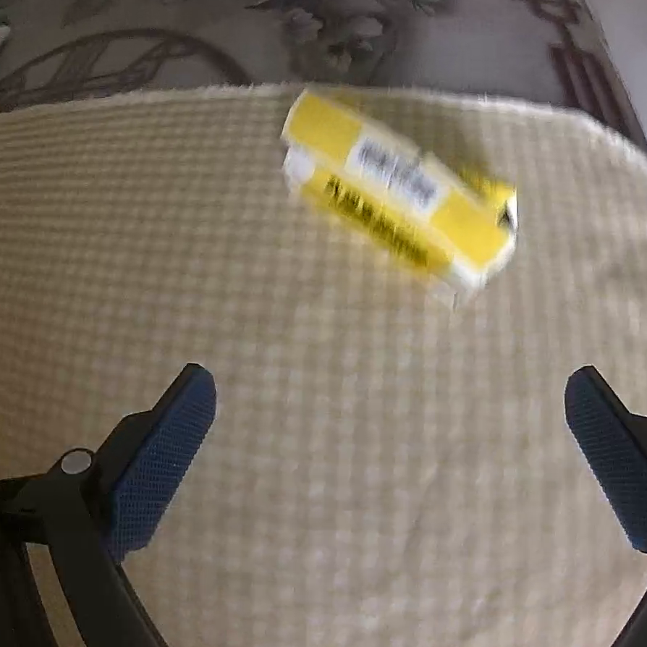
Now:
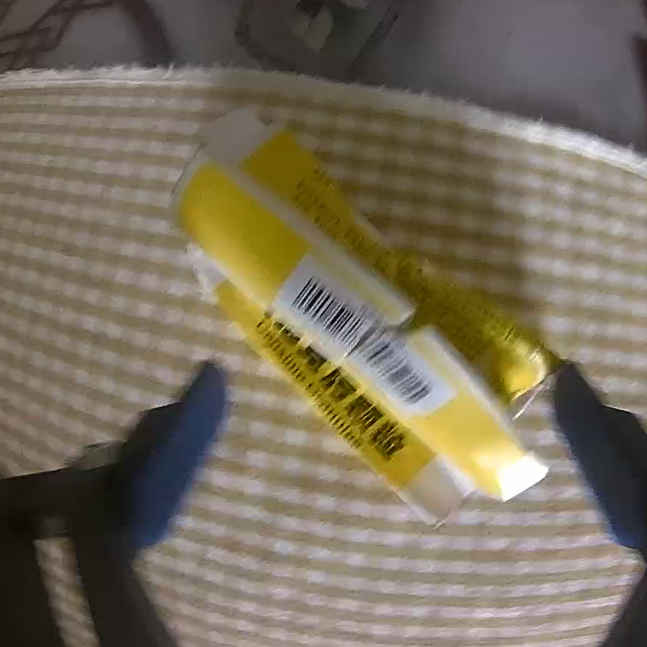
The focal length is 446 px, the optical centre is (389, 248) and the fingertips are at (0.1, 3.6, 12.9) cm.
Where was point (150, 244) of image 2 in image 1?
[250, 179]
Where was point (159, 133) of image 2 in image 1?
[249, 121]
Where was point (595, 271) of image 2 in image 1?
[536, 170]
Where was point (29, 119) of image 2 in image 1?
[140, 121]
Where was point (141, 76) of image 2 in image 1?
[230, 91]
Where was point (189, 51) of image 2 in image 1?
[261, 77]
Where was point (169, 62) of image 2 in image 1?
[250, 83]
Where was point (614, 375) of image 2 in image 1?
[564, 227]
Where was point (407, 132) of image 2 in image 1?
[406, 109]
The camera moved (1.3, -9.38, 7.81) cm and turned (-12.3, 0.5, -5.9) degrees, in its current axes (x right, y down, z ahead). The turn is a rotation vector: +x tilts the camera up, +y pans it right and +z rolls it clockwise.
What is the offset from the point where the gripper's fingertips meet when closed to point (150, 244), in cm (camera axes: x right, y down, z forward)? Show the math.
Same point in image 1: (250, 179)
Lens distortion: large, but it has little effect on this depth
With the camera's turn undone = (250, 179) rotated by (12.3, -0.5, 5.9) degrees = (250, 60)
Parallax in y = 60 - 244 = -184 px
Pixels from centre = 60 - 248 = -188 px
Depth = (focal length * move down - pixels from centre * move ahead) / parallax = (446 * (-9.38) - (-188) * 7.81) / (-184) = (-4183.48 - (-1468.28)) / (-184) = -2715.2 / (-184) = 14.8 cm
Right of the camera: about -8.9 cm
Down from the camera: about -0.2 cm
Offset = (right, down, depth) - fingertips = (-8.9, -0.2, 14.8) - (0.1, 3.6, 12.9) = (-9.0, -3.8, 1.9) cm
Is that point where the fingertips would close? no
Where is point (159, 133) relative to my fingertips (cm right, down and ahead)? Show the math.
Same point in image 1: (249, 121)
Lens distortion: large, but it has little effect on this depth
With the camera's turn undone = (249, 121) rotated by (12.3, -0.5, 5.9) degrees = (252, -7)
Parallax in y = -7 - 133 = -140 px
Pixels from centre = -7 - 248 = -255 px
Depth = (focal length * move down - pixels from centre * move ahead) / parallax = (446 * (-9.38) - (-255) * 7.81) / (-140) = (-4183.48 - (-1991.55)) / (-140) = -2191.93 / (-140) = 15.7 cm
Right of the camera: about -9.2 cm
Down from the camera: about -4.6 cm
Offset = (right, down, depth) - fingertips = (-9.2, -4.6, 15.7) - (0.1, 3.6, 12.9) = (-9.3, -8.2, 2.8) cm
Is that point where the fingertips would close? no
